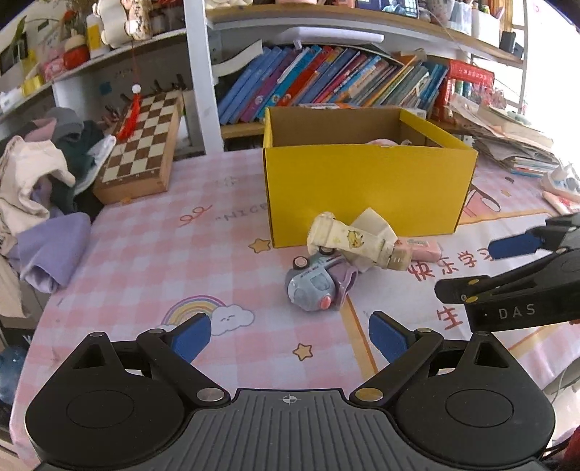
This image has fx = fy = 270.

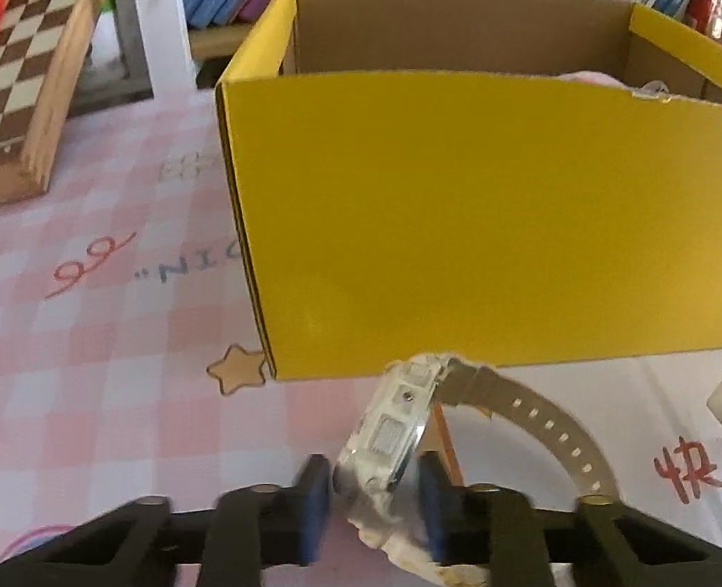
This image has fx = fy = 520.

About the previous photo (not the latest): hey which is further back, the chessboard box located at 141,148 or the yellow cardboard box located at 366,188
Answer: The chessboard box
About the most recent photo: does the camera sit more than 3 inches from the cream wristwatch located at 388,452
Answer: Yes
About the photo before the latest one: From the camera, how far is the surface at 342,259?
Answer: Approximately 9.2 inches
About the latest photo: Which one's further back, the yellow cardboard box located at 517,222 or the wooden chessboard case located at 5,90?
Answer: The wooden chessboard case
